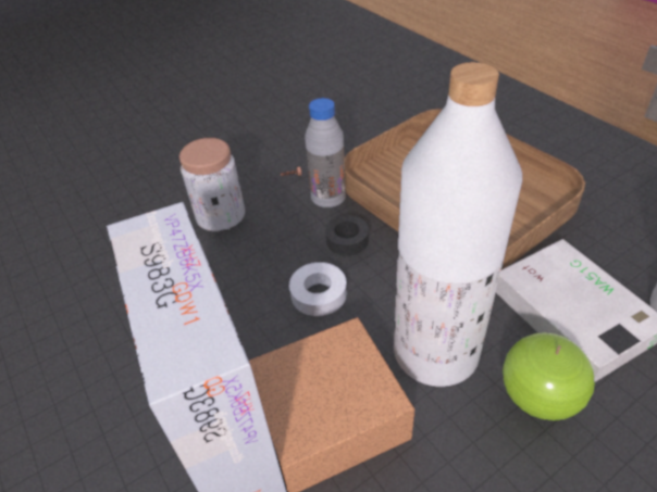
(1) Please identify which of the box @ <330, 404> and the bottle @ <325, 155> is nearest the camera.
Solution: box
(2) Q: distance between the box @ <330, 404> and the bottle @ <325, 155> in centimetres? No need to be exact. Number only.
Solution: 33
(3) For this image, determine the depth of the spot at <332, 243>. I need it in centimetres. No need to be exact. Number only.
Solution: 67
(4) Using depth, how far is the spot at <239, 154> from the spot at <19, 196> in centimetres? No need to be exact. Number only.
Solution: 33
(5) From the camera's point of view, which is nearer: the spot at <288, 461> or the spot at <598, 269>?
Solution: spot at <288, 461>
(6) Is the spot at <589, 426> nearer the camera than the spot at <19, 196>, or is it the reverse?
Solution: spot at <589, 426>
(7) Range to the spot at <366, 454> in centimetres? No need to be exact. Number only.
Solution: 48
(8) How far away from the viewer does the spot at <239, 154> sit in centimetres? No need to be exact. Number only.
Solution: 84
